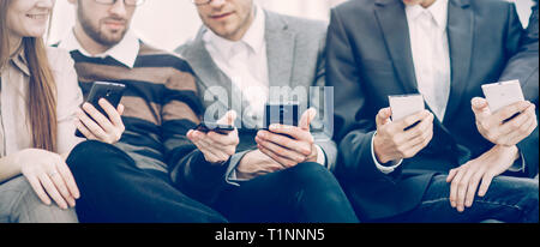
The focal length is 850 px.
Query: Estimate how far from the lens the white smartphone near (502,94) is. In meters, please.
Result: 2.28
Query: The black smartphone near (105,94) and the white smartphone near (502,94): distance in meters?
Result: 1.07
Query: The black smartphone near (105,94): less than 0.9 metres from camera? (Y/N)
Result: N.
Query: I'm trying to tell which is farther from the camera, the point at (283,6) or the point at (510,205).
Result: point at (283,6)
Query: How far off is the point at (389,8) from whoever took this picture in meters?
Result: 2.55
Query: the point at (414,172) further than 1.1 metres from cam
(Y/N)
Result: Y.
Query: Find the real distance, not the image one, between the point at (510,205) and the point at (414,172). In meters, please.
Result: 0.30
